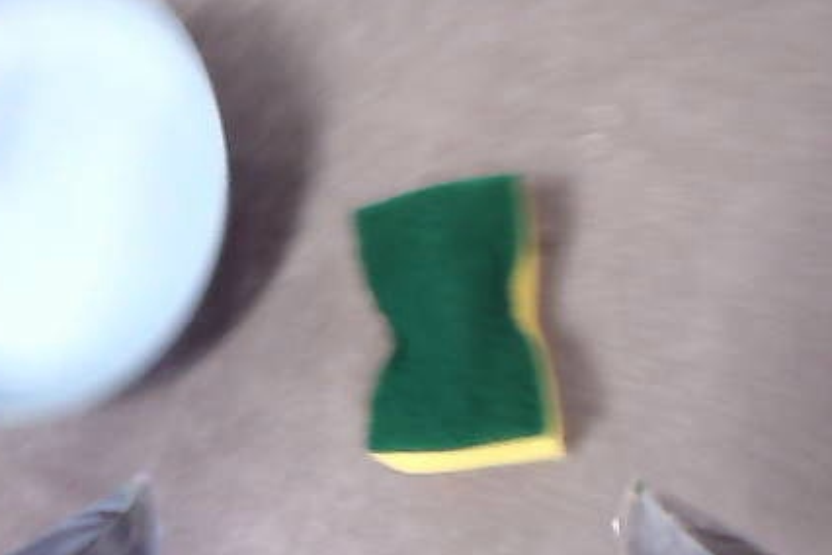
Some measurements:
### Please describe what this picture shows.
A green and yellow sponge lies on a greyish-brown surface beside a pale, rounded object at the left, with the tips of two gripper fingers visible at the bottom.

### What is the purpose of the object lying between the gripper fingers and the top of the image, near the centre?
It is normally used for scrubbing and washing dishes or other surfaces.

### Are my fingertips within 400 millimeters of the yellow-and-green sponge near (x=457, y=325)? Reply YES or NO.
YES

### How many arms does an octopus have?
Eight arms.

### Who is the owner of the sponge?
The photo does not reveal this.

